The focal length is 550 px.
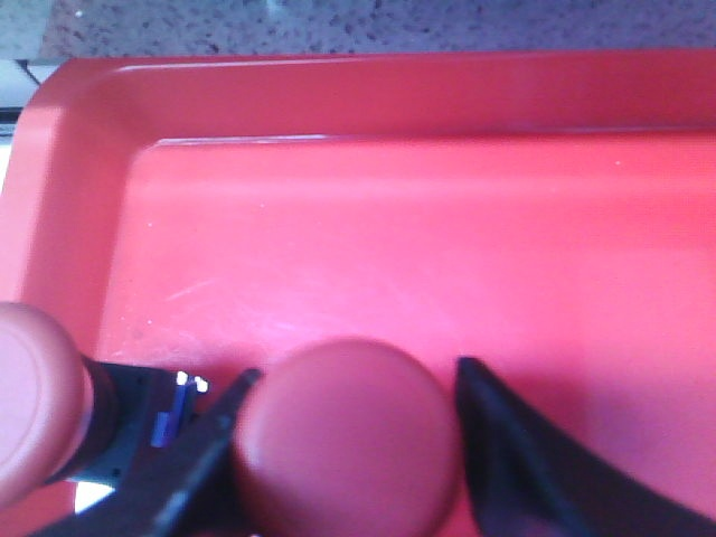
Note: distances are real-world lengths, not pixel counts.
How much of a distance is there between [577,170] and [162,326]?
0.488ft

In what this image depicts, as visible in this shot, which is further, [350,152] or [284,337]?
[350,152]

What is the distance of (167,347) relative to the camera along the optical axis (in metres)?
0.18

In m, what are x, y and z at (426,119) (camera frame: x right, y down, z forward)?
(0.025, -0.047, 0.188)

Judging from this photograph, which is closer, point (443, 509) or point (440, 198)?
point (443, 509)

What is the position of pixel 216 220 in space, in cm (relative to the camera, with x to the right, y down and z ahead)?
(-4.8, -1.2, 19.1)

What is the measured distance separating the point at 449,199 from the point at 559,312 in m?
0.05

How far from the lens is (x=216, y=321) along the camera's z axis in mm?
179

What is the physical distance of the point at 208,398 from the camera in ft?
0.56

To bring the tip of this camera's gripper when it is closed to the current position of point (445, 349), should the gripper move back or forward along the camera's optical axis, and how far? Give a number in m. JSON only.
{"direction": "forward", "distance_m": 0.056}

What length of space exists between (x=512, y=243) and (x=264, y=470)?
0.13 meters

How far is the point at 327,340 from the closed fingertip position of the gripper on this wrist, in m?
0.06

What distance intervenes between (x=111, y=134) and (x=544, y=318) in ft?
0.52

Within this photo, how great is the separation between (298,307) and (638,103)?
128 millimetres

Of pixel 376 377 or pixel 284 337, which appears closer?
pixel 376 377

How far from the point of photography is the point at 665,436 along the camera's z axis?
0.16 meters

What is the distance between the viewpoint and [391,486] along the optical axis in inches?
3.34

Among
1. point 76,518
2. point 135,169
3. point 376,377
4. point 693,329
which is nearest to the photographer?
point 76,518

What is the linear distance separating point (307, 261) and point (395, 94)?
0.06 meters

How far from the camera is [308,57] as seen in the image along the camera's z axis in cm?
16.6

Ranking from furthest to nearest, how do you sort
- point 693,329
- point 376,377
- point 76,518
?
point 693,329 > point 376,377 > point 76,518

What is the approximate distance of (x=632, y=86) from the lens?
172mm

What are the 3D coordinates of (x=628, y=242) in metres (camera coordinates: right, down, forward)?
(0.089, -0.004, 0.181)

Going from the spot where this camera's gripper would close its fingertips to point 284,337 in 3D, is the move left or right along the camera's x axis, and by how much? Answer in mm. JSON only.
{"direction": "left", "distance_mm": 25}

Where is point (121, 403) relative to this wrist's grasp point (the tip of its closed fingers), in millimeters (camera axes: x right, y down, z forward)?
(-57, 2, 13)

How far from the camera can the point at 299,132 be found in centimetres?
19.7

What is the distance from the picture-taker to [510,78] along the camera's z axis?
170 millimetres
